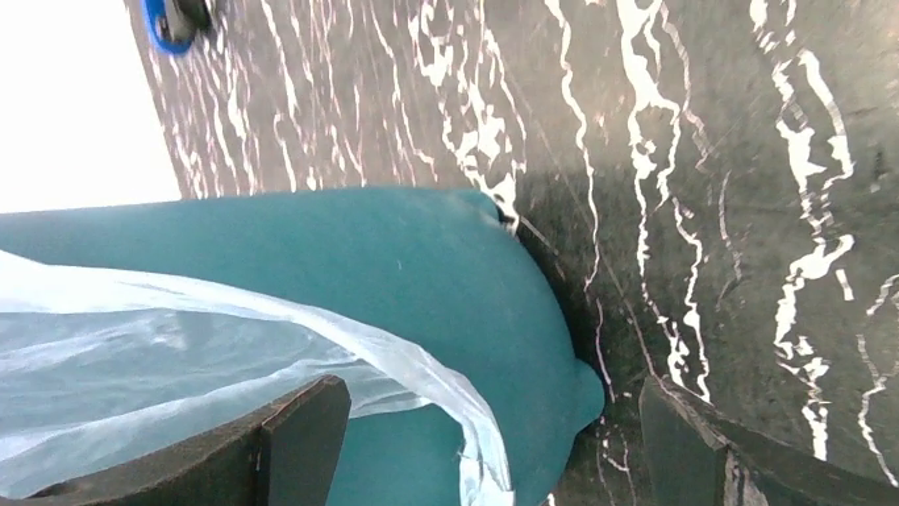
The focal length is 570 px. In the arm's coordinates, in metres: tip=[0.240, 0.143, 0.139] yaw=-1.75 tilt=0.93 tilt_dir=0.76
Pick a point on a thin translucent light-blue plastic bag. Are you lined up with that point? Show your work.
Thin translucent light-blue plastic bag: pixel (117, 359)
Where the gripper would land if it went straight down: (728, 284)
Gap right in the image: about -0.061 m
Gap up in the image: about 0.011 m (measured parallel to the ground, though from here the point appears below the landing spot)
Image right, in the arm's axes = (cos(yaw), sin(yaw)) = (cos(-1.75), sin(-1.75)) = (-0.178, -0.984)
Image up, in the arm's axes = (-sin(yaw), cos(yaw)) = (0.984, -0.178)
Move = gap right * image right + gap up * image up = -0.061 * (-0.178, -0.984) + 0.011 * (0.984, -0.178) = (0.022, 0.058) m
Goal = tip + move = (0.240, 0.143) + (0.022, 0.058) = (0.262, 0.201) m
Distance to move = sqrt(0.022^2 + 0.058^2) = 0.062 m
Lined up (within 0.02 m)? 0.062 >= 0.02, so no
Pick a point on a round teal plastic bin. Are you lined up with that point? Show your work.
Round teal plastic bin: pixel (400, 257)
Where the gripper would land if it went straight down: (728, 284)
Gap right in the image: about -0.091 m
Gap up in the image: about 0.012 m
Image right, in the arm's axes = (cos(yaw), sin(yaw)) = (cos(-1.75), sin(-1.75)) = (-0.178, -0.984)
Image up, in the arm's axes = (-sin(yaw), cos(yaw)) = (0.984, -0.178)
Move = gap right * image right + gap up * image up = -0.091 * (-0.178, -0.984) + 0.012 * (0.984, -0.178) = (0.028, 0.087) m
Goal = tip + move = (0.240, 0.143) + (0.028, 0.087) = (0.268, 0.230) m
Distance to move = sqrt(0.028^2 + 0.087^2) = 0.091 m
Lined up (within 0.02 m)? 0.091 >= 0.02, so no
